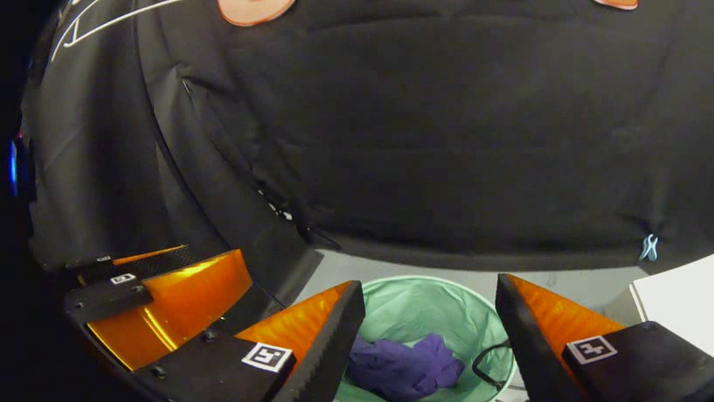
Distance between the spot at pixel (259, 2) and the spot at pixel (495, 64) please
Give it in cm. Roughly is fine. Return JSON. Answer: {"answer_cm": 60}
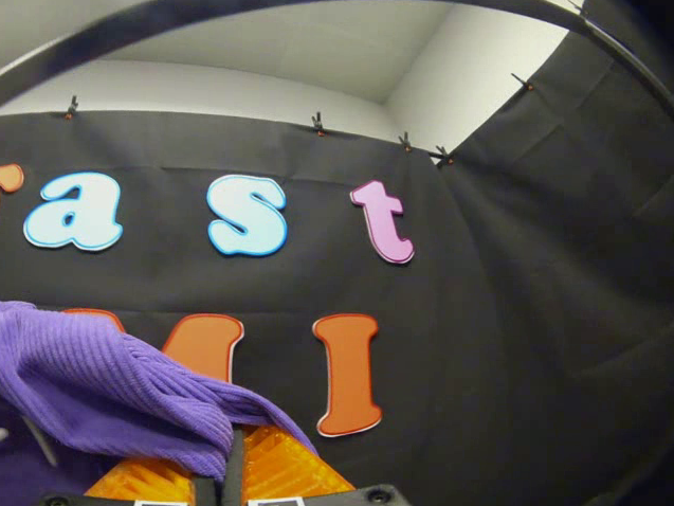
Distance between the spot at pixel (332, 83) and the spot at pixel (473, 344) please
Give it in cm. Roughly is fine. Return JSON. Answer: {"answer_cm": 235}
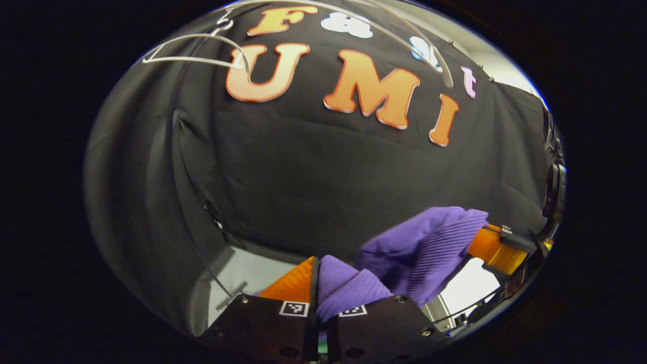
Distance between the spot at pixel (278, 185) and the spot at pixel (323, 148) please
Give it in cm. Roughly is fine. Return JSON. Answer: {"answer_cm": 26}
